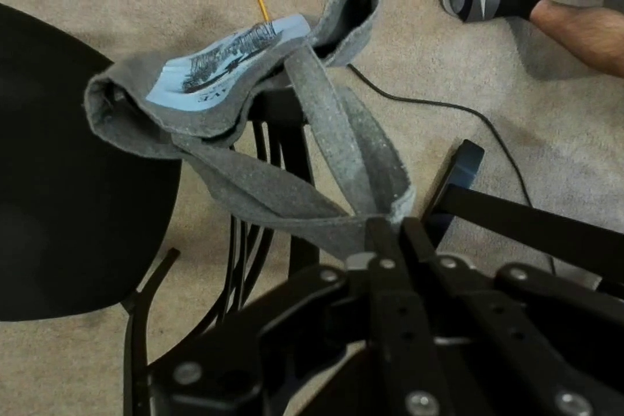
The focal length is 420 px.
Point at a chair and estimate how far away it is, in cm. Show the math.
Location: (40, 173)
Endpoints: (63, 32), (63, 316)
Size in pixels = 316 - 32 = 284 px
True size ~ 43.4 cm
Distance from the camera = focal length * true size / size in pixels = 420 * 43.4 / 284 = 64.2 cm
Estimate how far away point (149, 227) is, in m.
0.681
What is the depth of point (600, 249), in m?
0.725
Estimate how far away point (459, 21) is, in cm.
122.1
